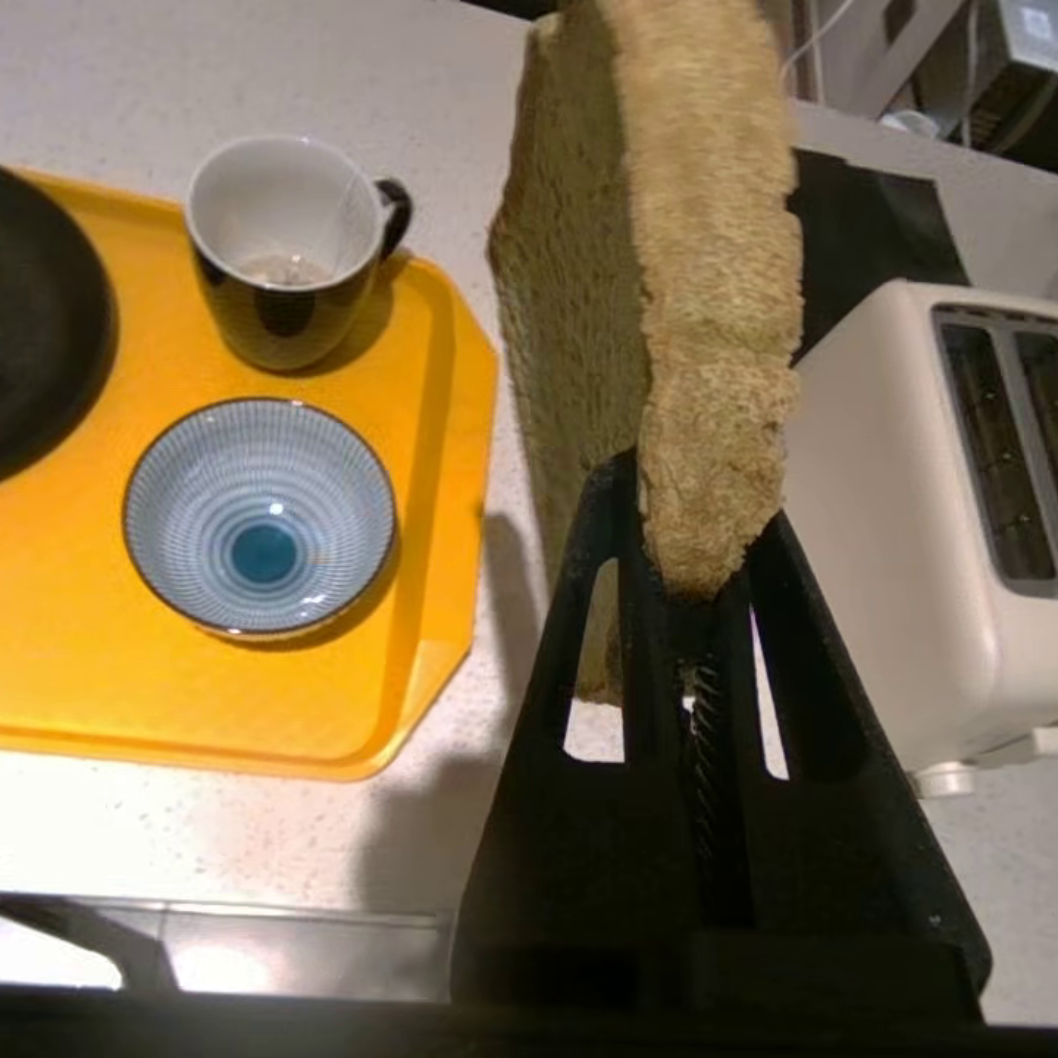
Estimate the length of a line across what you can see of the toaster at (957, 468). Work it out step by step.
Actual span ≈ 22.6 cm
Opposite edges: (898, 281), (1049, 756)
Span in pixels = √((1049 − 898)² + (756 − 281)²) = 498 px
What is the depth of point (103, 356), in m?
0.46
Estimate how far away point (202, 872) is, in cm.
39.5
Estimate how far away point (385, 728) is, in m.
0.43
